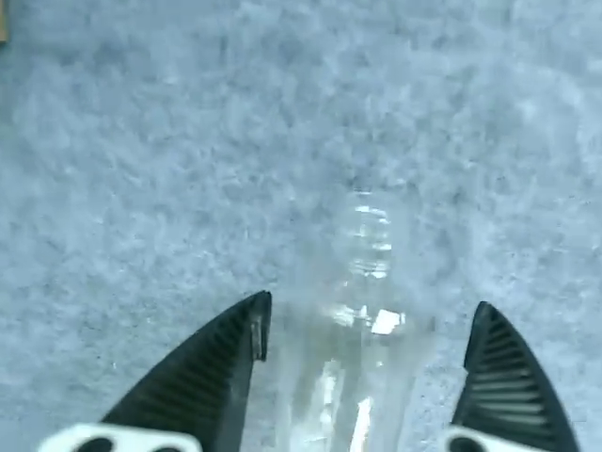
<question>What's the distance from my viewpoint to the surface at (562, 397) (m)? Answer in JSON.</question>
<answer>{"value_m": 0.149}</answer>
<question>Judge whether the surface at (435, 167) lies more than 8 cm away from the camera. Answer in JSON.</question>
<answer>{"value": true}</answer>
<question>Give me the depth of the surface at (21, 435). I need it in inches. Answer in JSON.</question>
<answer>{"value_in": 7.1}</answer>
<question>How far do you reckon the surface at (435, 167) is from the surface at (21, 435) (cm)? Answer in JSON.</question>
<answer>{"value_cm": 20.0}</answer>
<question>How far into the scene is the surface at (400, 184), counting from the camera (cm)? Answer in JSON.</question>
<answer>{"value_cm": 11.9}</answer>
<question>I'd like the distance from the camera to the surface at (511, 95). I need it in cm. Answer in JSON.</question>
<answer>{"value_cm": 10.8}</answer>
